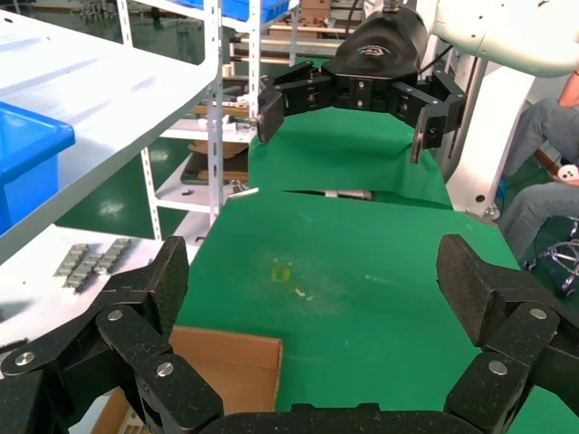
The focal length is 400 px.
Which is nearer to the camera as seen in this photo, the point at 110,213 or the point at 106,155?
the point at 106,155

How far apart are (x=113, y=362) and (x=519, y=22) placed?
0.602 metres

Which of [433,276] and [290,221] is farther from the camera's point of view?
[290,221]

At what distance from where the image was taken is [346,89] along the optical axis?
321 millimetres

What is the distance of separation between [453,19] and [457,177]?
5.014 ft

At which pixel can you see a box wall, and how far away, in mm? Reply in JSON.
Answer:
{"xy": [234, 362], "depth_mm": 529}

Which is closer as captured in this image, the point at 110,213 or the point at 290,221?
the point at 290,221

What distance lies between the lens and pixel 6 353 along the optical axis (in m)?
0.637

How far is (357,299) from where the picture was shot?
0.646m

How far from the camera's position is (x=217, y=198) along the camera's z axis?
87.8cm

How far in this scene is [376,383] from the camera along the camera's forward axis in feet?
1.705

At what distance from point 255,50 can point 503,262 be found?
102.2 centimetres

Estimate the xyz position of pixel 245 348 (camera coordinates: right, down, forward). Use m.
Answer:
(-0.058, 0.173, 0.512)

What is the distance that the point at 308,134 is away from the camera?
4.267 feet

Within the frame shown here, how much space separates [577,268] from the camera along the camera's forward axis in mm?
1886

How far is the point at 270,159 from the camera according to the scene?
1366 millimetres

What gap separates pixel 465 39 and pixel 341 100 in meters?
0.320

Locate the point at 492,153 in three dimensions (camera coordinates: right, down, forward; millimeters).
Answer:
(937, -295, 1829)
